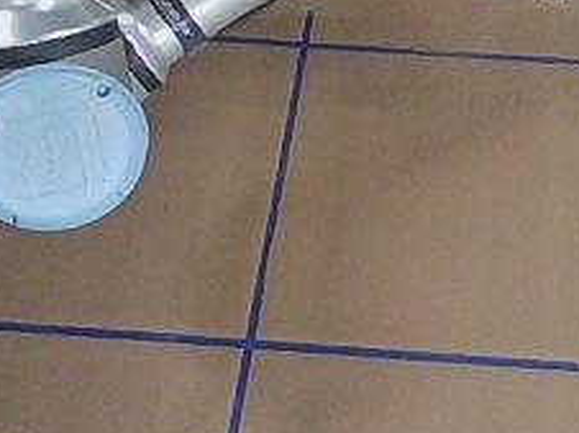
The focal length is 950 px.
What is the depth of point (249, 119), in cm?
118.6
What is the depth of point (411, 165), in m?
1.148
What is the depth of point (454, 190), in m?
1.126
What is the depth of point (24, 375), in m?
1.004
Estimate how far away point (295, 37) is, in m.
1.262
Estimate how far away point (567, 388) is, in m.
0.995
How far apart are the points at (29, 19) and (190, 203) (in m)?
0.550
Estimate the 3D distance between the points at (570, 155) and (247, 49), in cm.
44.4
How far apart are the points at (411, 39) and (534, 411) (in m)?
0.502
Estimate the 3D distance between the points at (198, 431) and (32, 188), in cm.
46.7
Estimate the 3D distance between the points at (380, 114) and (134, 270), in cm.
34.4
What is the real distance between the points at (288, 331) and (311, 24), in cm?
42.4
